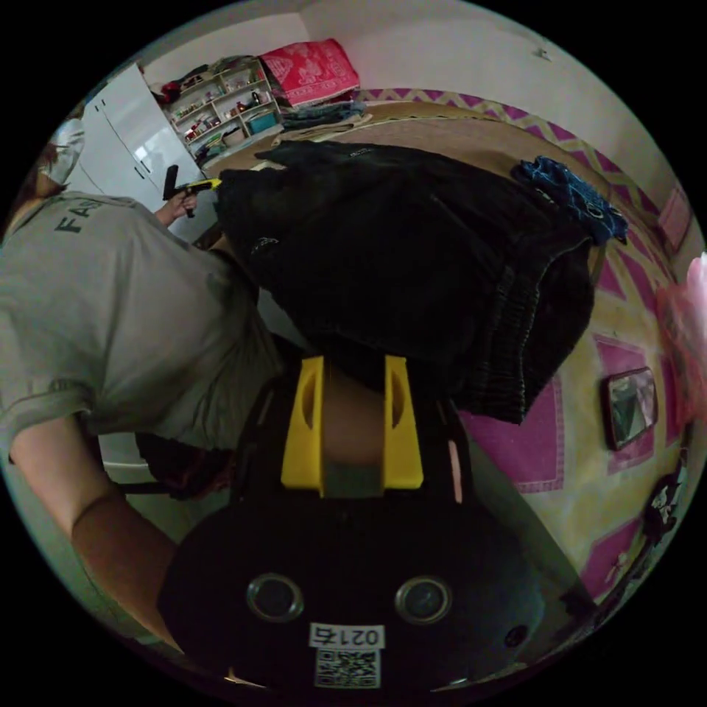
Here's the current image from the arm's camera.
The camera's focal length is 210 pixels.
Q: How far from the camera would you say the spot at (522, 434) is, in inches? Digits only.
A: 6.7
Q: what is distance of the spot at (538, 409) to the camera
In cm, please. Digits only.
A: 16.9
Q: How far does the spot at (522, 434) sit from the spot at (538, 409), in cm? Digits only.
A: 3.2
